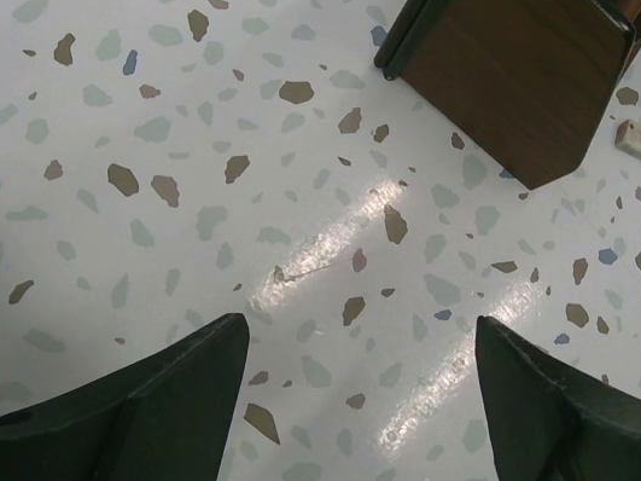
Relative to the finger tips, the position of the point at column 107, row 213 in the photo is higher.
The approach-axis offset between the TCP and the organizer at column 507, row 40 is 148 millimeters.
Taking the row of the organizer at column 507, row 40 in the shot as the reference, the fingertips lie below it.
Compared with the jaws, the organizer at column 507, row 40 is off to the right.
